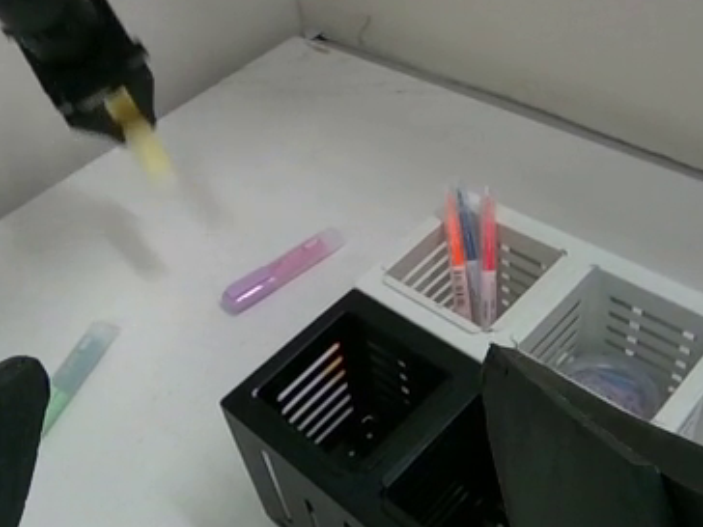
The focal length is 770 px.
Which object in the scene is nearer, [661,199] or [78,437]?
[78,437]

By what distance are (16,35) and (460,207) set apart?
316 millimetres

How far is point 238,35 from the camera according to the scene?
37.02 inches

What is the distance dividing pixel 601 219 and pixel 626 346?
0.720ft

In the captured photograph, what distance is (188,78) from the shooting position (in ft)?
2.988

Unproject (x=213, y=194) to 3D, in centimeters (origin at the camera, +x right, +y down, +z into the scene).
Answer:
(-13.7, -6.9, 74.8)

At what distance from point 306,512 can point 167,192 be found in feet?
1.442

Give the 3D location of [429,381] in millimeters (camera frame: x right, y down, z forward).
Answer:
(42, 64, 418)

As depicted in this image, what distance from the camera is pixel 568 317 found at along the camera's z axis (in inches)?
17.39

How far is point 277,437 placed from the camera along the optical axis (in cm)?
38.5

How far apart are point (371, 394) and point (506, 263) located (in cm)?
11.7

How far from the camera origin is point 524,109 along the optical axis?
79.0 cm

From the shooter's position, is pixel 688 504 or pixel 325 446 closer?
pixel 688 504

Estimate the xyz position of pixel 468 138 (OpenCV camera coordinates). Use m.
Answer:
(0.112, -0.122, 0.757)

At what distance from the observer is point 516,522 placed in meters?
0.131

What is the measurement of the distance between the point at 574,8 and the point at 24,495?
2.214 ft

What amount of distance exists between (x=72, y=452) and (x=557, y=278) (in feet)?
1.195

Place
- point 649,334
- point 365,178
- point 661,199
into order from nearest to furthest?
1. point 649,334
2. point 661,199
3. point 365,178

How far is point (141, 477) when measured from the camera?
0.526 m

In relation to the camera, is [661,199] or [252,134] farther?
[252,134]

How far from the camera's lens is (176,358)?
60.1 centimetres

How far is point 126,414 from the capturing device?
567mm

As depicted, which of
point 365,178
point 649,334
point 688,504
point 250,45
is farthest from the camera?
point 250,45
